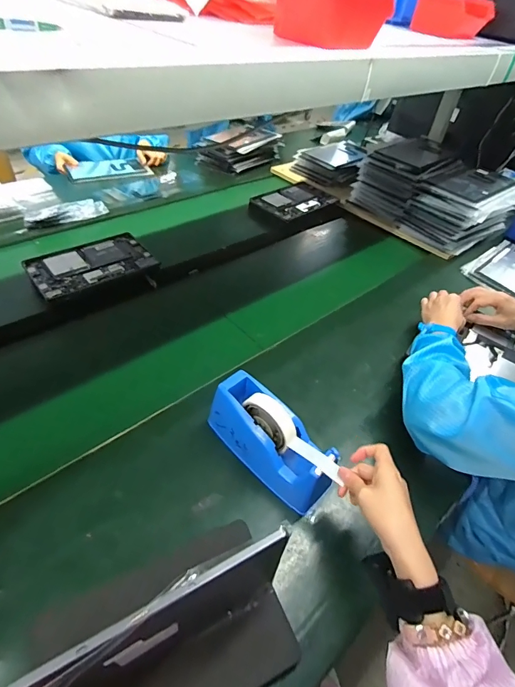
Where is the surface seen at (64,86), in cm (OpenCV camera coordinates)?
(-14.3, -19.1, 28.1)

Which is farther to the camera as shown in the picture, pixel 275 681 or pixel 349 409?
pixel 349 409

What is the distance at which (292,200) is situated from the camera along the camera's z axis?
1.214 meters

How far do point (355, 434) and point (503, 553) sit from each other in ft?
1.295

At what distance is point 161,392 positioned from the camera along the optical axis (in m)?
0.676

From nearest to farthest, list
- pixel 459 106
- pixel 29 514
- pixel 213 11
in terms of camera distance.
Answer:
1. pixel 29 514
2. pixel 213 11
3. pixel 459 106

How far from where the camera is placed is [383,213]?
1.179 m

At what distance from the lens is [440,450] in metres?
0.553

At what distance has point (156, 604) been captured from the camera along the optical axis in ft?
0.906

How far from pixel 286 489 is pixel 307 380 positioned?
23.6cm

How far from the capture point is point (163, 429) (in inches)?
23.52

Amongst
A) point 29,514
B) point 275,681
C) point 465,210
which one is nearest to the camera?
point 275,681

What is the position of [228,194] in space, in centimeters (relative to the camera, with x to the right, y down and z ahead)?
(-9.5, -49.9, 126.4)

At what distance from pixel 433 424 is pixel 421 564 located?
8.48 inches

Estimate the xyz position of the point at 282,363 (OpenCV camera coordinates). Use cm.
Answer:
(4.8, 3.9, 71.8)

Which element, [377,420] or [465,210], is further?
[465,210]

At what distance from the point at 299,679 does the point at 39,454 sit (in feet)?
1.442

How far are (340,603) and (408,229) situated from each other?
3.295 ft

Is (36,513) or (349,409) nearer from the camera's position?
(36,513)

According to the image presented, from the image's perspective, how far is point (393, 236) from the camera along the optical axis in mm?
1195

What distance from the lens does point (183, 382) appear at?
69.0 centimetres

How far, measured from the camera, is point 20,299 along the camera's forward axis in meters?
0.801

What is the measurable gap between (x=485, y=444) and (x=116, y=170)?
4.653ft
